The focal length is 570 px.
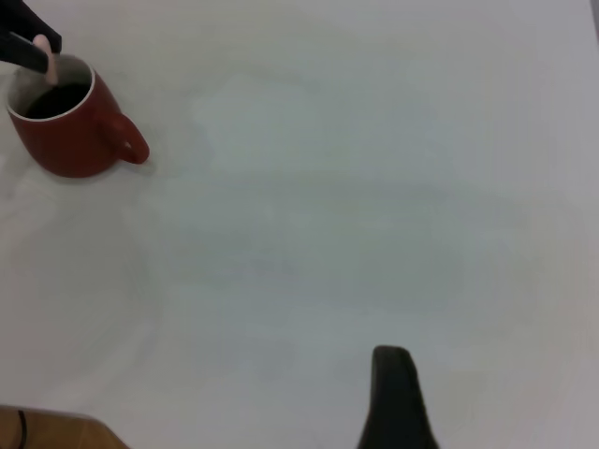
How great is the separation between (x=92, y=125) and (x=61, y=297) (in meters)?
0.157

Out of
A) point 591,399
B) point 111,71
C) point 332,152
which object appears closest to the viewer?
point 591,399

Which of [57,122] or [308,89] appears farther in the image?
[308,89]

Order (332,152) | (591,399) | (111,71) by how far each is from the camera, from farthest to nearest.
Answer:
(111,71), (332,152), (591,399)

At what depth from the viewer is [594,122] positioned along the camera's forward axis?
60.7 cm

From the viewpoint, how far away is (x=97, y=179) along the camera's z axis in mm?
569

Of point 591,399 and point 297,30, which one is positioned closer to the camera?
point 591,399

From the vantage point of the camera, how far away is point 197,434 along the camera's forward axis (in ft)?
1.481

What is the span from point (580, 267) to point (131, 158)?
433mm

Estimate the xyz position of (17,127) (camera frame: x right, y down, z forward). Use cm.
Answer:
(-24.8, -9.1, 51.5)

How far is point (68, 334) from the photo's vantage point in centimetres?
49.1

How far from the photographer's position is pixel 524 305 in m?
0.506

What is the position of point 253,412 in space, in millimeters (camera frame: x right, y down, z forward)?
(-33, 147, 460)

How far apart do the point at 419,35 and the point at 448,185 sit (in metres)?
0.210

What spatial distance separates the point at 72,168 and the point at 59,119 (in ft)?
0.236

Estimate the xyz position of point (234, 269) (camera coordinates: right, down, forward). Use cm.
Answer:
(-5.5, 3.7, 52.2)

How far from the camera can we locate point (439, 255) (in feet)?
1.736

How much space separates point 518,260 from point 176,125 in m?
0.366

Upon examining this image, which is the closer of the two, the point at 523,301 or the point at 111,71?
the point at 523,301

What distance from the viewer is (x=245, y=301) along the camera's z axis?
50.6 cm

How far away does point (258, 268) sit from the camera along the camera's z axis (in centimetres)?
52.2

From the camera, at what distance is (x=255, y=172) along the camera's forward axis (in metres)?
0.573

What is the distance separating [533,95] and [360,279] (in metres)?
0.295
